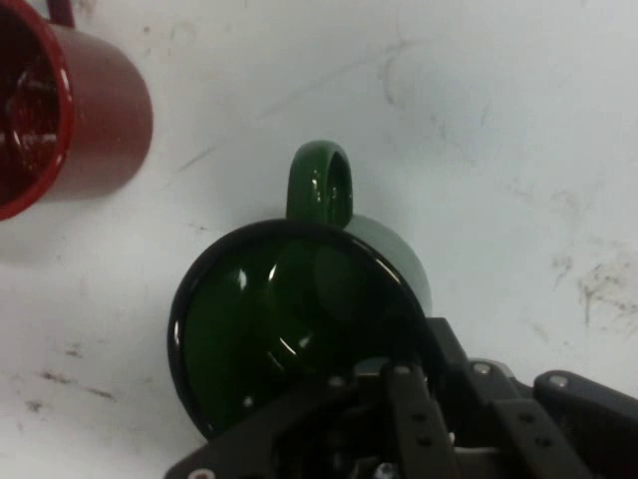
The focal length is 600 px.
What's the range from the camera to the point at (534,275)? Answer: 30.3 cm.
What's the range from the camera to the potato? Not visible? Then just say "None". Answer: None
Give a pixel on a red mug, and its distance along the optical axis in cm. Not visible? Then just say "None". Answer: (84,110), 25.6 cm
